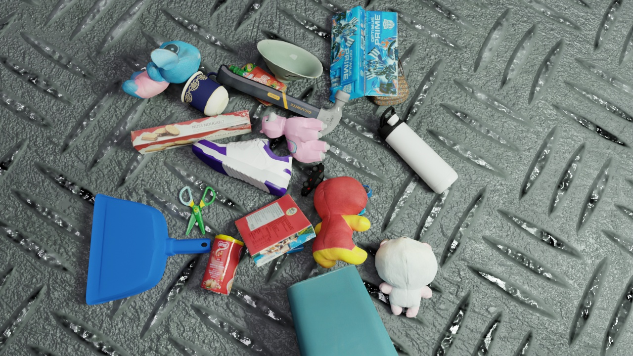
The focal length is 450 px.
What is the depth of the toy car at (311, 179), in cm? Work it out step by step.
Edges: (322, 163), (302, 196)
True size ≈ 9.2 cm
Size in pixels = √((322 − 302)² + (196 − 163)²) = 39 px
Depth = focal length × true size ÷ size in pixels = 450 × 9.2 ÷ 39 = 106.2 cm
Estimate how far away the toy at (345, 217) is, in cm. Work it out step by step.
Edges: (333, 177), (330, 267)
True size ≈ 20.2 cm
Size in pixels = √((333 − 330)² + (267 − 177)²) = 90 px
Depth = focal length × true size ÷ size in pixels = 450 × 20.2 ÷ 90 = 101.0 cm
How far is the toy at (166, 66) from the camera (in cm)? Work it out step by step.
Edges: (133, 96), (192, 45)
True size ≈ 18.3 cm
Size in pixels = √((192 − 133)² + (96 − 45)²) = 78 px
Depth = focal length × true size ÷ size in pixels = 450 × 18.3 ÷ 78 = 105.6 cm
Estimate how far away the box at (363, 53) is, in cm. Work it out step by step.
Edges: (358, 6), (358, 97)
True size ≈ 23.1 cm
Size in pixels = 97 − 6 = 91 px
Depth = focal length × true size ÷ size in pixels = 450 × 23.1 ÷ 91 = 114.2 cm
